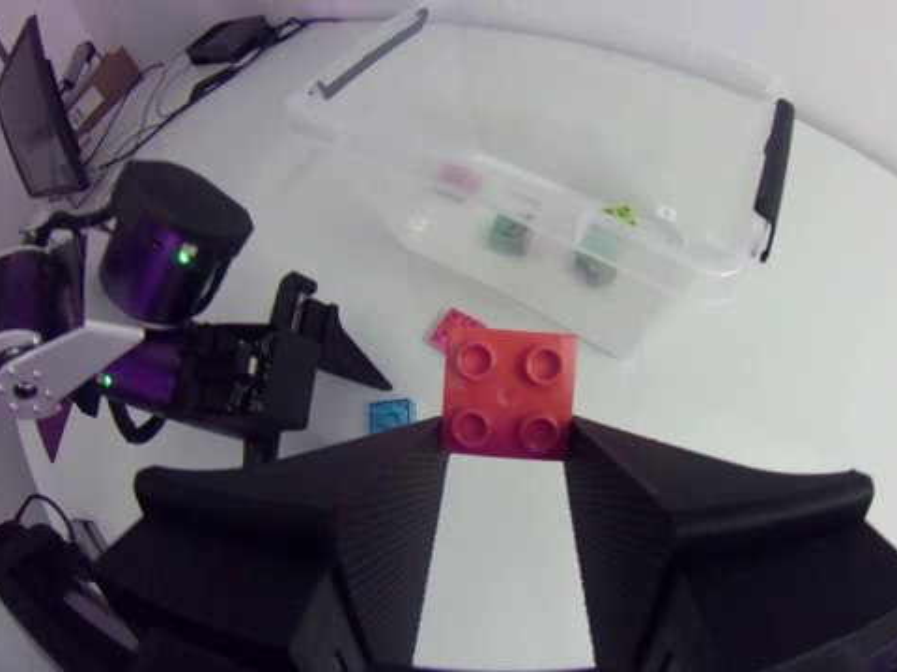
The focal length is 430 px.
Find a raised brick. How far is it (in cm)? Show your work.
Position in the image: (512, 396)
Opposite edges: (445, 389), (572, 398)
Span in the image = √((572 - 445)² + (398 - 389)²) = 127 px
True span ≈ 3.0 cm
Distance = focal length × true span / span in the image = 430 × 3.0 / 127 = 10.2 cm
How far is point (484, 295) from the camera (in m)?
0.35
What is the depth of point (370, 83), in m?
0.27
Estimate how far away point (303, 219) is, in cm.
40.8
